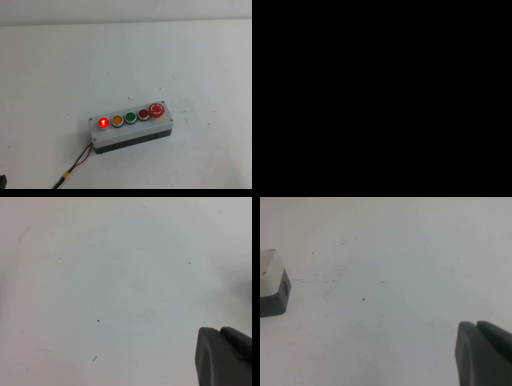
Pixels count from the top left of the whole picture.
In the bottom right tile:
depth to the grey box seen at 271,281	300 mm
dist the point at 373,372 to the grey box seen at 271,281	171 mm
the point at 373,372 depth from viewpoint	250 mm
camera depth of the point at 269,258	317 mm
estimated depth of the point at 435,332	284 mm
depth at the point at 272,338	296 mm
